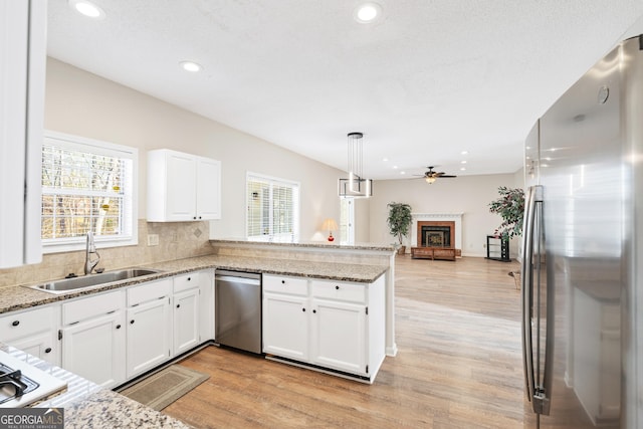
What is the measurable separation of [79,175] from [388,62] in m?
2.98

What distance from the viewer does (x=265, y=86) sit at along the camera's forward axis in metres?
3.17

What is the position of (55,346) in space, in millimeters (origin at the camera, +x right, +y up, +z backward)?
(-1806, -894, -2082)

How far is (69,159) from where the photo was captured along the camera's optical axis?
2.76 m

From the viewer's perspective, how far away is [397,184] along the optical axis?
11.1 m

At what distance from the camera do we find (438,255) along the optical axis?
9.58 m

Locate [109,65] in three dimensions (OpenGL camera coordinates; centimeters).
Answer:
(-190, 133, -274)

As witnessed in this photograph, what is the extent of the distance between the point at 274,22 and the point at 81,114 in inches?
79.9

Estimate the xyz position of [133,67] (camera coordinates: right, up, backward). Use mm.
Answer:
(-1705, 1328, -2773)

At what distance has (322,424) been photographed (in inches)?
83.4

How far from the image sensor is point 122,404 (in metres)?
0.90

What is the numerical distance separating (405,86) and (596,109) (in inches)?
99.5

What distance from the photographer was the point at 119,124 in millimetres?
3109

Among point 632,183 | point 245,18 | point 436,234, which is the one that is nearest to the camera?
point 632,183

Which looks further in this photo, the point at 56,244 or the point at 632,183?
the point at 56,244

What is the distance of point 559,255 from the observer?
106 centimetres

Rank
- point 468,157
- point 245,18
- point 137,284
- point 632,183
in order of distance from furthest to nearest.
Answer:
point 468,157 > point 137,284 > point 245,18 > point 632,183

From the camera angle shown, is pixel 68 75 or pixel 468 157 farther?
pixel 468 157

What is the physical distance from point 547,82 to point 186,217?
4.04 m

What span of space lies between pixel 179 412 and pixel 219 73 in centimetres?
285

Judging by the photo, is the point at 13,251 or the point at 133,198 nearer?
the point at 13,251

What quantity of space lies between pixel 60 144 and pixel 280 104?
7.08 ft

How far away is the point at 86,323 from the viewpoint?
2244mm
